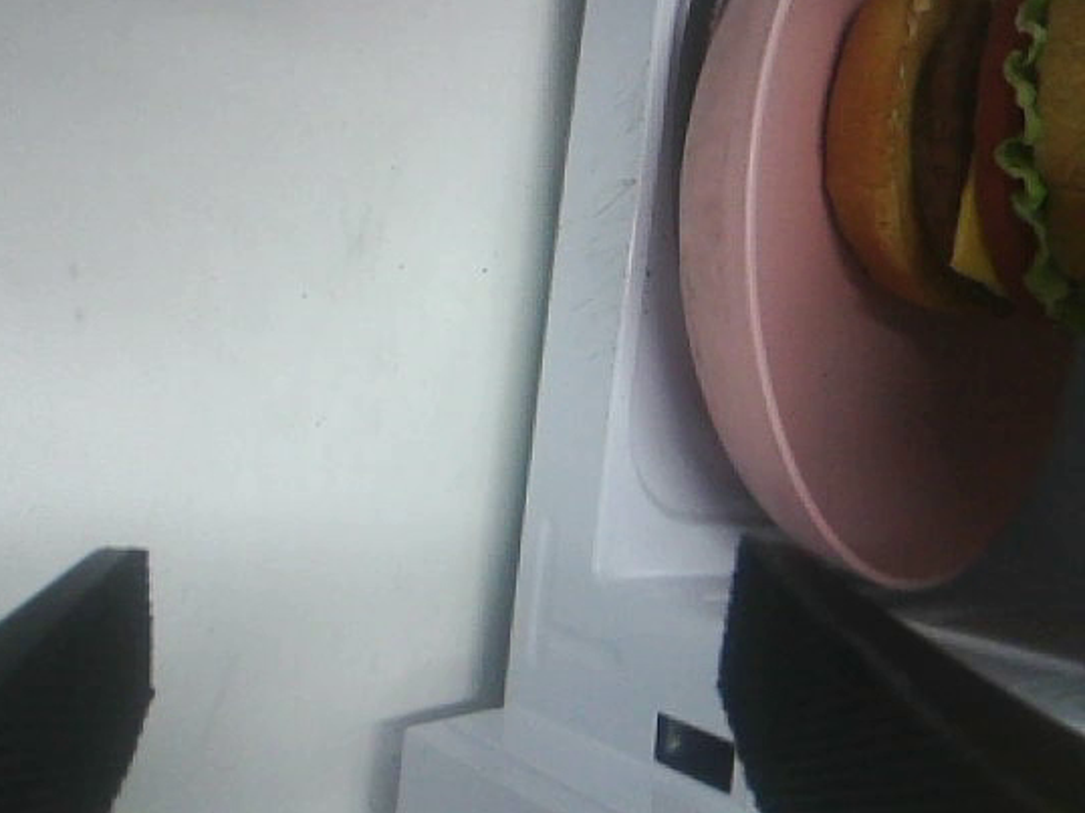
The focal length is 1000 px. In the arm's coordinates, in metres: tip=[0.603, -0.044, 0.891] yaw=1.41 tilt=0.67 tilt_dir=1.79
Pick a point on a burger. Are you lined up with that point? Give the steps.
Burger: pixel (946, 136)
Going straight down, the gripper lands at: (68, 428)
Gap right in the picture ≈ 0.211 m
Gap up in the picture ≈ 0.072 m
Picture right, in the arm's axes = (cos(yaw), sin(yaw)) = (cos(1.41), sin(1.41)) = (0.160, 0.987)
Picture up, in the arm's axes = (-sin(yaw), cos(yaw)) = (-0.987, 0.160)
Move = gap right * picture right + gap up * picture up = 0.211 * (0.160, 0.987) + 0.072 * (-0.987, 0.160) = (-0.037, 0.220) m
Goal = tip + move = (0.603, -0.044) + (-0.037, 0.220) = (0.566, 0.176) m
Distance to move = sqrt((-0.037)^2 + 0.220^2) = 0.223 m
Lined up (within 0.02 m)? 0.223 >= 0.02, so no
